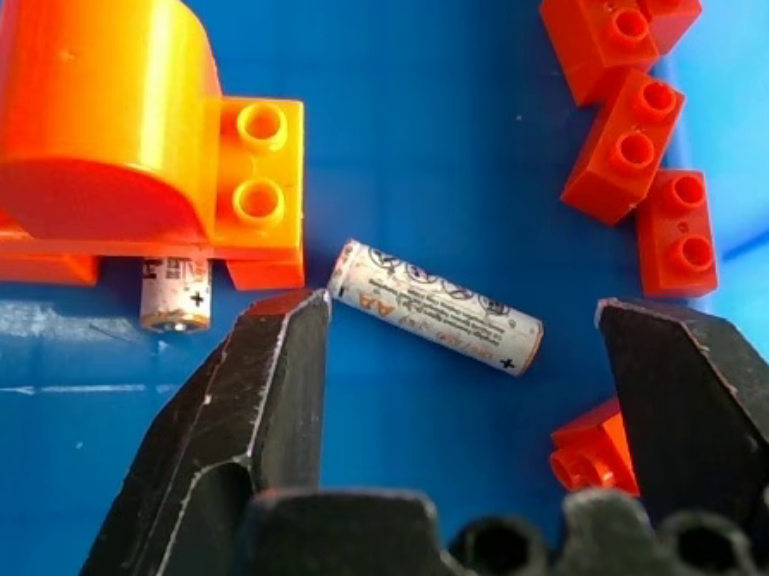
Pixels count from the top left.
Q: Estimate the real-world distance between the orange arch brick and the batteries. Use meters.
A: 0.078
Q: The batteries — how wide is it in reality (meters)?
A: 0.014
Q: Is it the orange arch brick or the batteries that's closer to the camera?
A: orange arch brick
